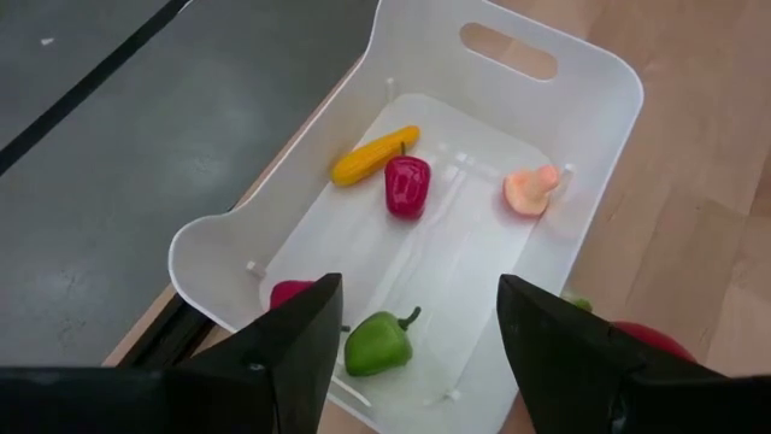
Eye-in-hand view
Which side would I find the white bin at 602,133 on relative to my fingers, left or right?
Right
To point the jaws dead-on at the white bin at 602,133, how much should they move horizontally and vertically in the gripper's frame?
Right by 0.098 meters, up by 0.030 meters
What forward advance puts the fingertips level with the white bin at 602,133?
0.105 meters
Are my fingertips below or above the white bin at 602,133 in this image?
Below
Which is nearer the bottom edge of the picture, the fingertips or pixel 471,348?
Pixel 471,348
